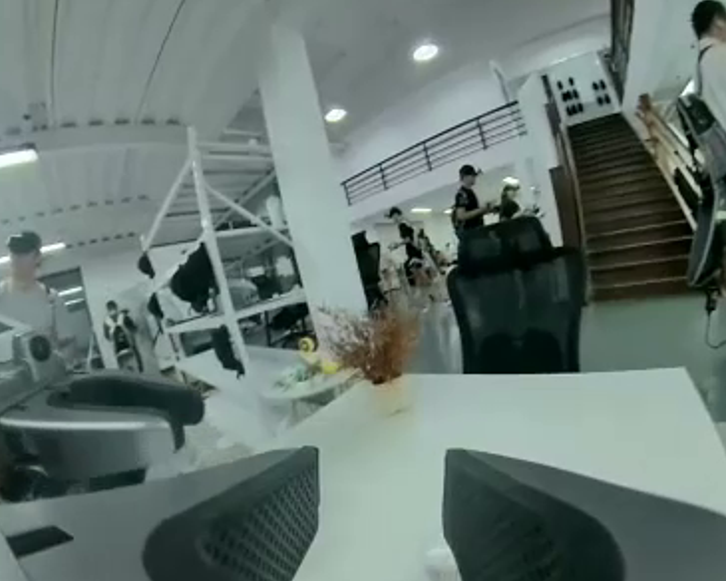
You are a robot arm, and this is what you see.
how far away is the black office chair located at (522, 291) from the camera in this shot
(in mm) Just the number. 950
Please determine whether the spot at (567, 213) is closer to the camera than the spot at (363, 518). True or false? False
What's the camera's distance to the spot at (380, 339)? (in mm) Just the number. 565
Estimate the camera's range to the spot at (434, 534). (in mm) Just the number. 255
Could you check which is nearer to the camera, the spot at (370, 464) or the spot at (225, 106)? spot at (370, 464)
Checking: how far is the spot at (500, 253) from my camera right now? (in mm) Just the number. 981
